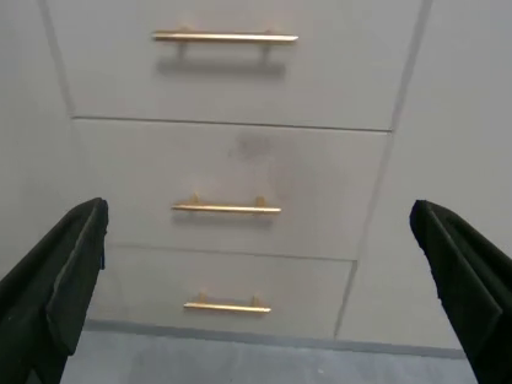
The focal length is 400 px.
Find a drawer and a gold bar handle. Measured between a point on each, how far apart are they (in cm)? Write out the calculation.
Drawer: at (321, 81), depth ≈ 47.1 cm
Gold bar handle: at (187, 206), depth ≈ 59.2 cm
Difference across the image ≈ 22.3 cm
Depth difference = 59.2 - 47.1 = 12.1 cm
Straight-line distance = √(difference across the image² + depth difference²) = √(22.3² + 12.1²) = 25.4 cm
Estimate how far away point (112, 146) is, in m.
0.546
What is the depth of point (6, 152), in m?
0.556
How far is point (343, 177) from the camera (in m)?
0.562
